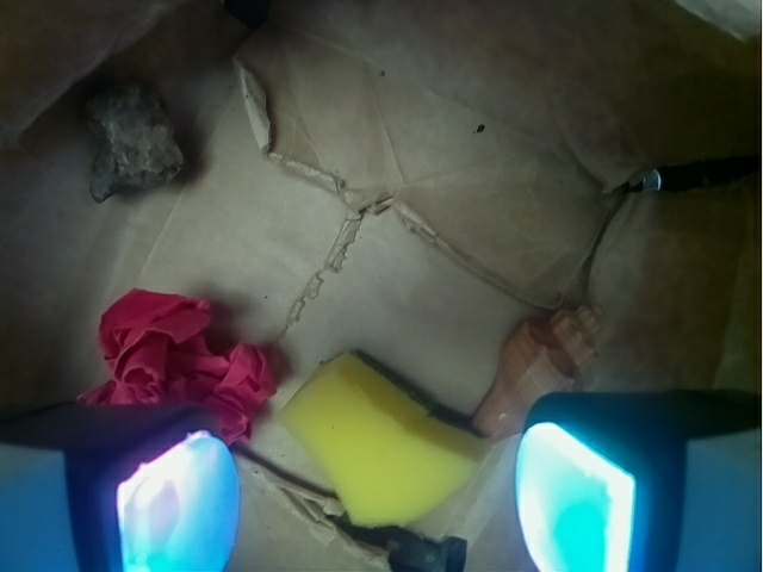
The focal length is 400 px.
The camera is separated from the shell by 12.9 cm.
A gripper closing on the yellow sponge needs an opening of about 5.7 cm.
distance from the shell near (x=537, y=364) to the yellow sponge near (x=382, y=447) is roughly 5.8 cm
